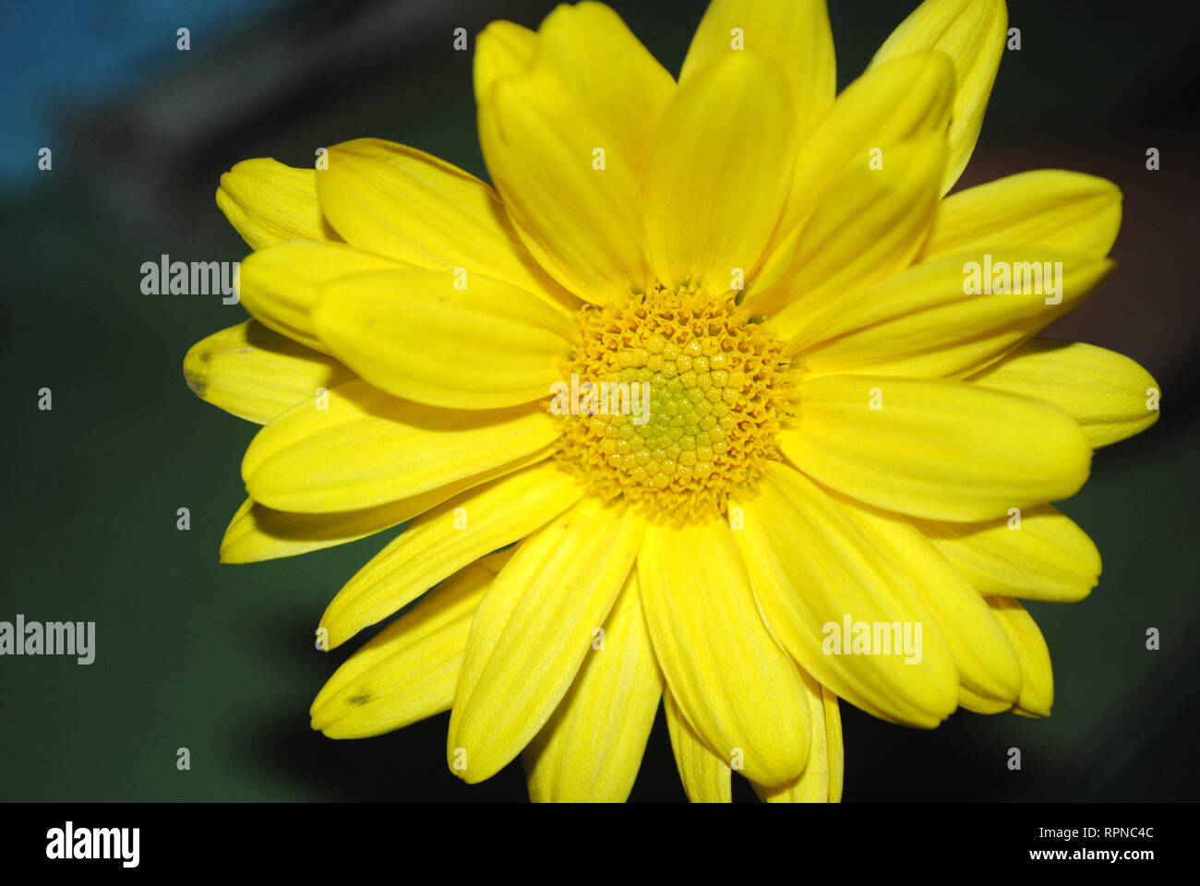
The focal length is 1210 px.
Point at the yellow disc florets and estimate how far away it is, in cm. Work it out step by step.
Position in the image: (671, 400)
Edges: (568, 465), (772, 335)
Size in the image = √((772 - 568)² + (465 - 335)²) = 242 px
Actual size ≈ 1.5 cm
Depth = focal length · actual size / size in the image = 1210 · 1.5 / 242 = 7.5 cm
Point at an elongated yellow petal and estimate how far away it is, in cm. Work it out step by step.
Position in the image: (336, 527)
Edges: (221, 549), (552, 450)
Size in the image = √((552 - 221)² + (549 - 450)²) = 345 px
Actual size ≈ 2.1 cm
Depth = focal length · actual size / size in the image = 1210 · 2.1 / 345 = 7.4 cm
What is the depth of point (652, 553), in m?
0.078
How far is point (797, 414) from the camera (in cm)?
7.6
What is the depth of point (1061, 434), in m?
0.065
